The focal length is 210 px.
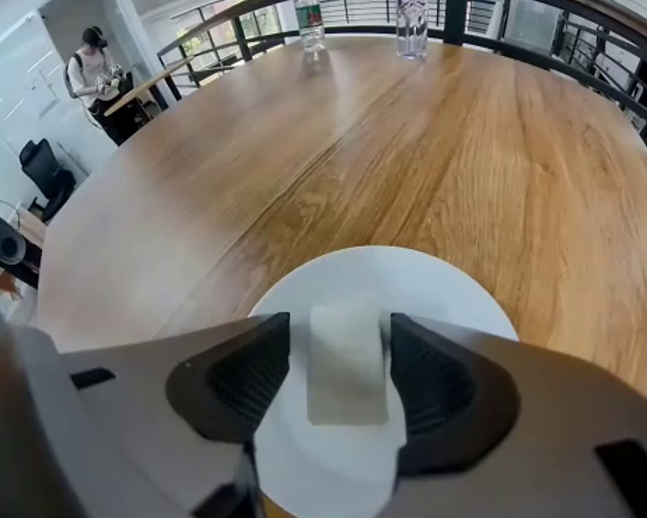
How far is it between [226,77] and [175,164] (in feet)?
1.203

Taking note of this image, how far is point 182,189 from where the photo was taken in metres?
0.207

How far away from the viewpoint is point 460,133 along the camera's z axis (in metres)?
0.165

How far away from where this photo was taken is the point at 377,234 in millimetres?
141

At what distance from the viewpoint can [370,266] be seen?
117mm

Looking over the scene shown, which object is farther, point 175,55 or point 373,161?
point 175,55

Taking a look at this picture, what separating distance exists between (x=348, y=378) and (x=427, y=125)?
23.6 centimetres

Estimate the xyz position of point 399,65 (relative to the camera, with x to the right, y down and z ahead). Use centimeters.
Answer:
(13.5, -34.1, 26.0)

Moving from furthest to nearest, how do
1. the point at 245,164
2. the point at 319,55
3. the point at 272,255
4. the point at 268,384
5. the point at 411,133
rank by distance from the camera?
the point at 319,55 → the point at 245,164 → the point at 411,133 → the point at 272,255 → the point at 268,384

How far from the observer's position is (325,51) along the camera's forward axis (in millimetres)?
359

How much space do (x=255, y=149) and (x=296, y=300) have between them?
7.03 inches

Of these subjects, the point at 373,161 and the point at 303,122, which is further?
the point at 303,122

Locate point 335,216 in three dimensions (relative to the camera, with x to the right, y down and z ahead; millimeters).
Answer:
(9, -32, 153)

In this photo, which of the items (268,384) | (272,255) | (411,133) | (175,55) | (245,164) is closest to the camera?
(268,384)

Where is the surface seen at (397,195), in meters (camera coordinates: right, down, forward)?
(0.057, -0.048, 0.150)

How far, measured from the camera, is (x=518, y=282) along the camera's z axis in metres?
0.106

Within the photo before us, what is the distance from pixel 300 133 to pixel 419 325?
0.221 m

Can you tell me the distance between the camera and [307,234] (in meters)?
0.152

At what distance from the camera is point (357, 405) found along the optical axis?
0.089m

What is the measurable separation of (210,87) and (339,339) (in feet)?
1.970

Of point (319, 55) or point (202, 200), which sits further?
point (319, 55)

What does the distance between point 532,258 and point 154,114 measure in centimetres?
360.3

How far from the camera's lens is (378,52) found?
30.6 centimetres
